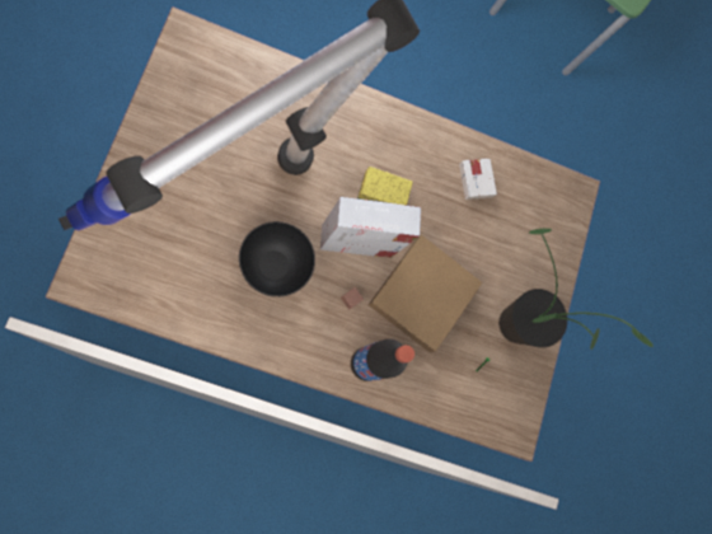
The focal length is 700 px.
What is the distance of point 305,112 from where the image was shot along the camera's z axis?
4.446 ft

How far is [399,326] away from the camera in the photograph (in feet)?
5.011

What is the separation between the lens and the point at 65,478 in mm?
2148

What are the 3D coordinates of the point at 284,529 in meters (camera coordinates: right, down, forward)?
(-0.234, 0.855, 2.258)

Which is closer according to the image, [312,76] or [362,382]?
[312,76]

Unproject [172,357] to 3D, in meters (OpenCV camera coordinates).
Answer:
(-0.604, 0.299, 2.286)

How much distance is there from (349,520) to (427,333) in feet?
3.502

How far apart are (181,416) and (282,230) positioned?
103.0cm

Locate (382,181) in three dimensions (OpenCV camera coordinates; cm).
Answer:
(5.9, -19.3, 157.1)

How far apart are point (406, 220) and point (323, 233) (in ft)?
0.736

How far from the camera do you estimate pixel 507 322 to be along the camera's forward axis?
1530 millimetres

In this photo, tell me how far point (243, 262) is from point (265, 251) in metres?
0.066

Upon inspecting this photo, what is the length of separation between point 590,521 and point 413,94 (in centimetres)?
169.5

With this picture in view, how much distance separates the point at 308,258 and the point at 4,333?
1.242 m

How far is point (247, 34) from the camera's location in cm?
256.4

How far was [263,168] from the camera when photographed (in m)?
1.558

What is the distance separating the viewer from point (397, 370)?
1.315m

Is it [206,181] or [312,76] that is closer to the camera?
[312,76]

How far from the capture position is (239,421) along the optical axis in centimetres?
229.4

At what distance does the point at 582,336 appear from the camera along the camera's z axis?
8.607ft
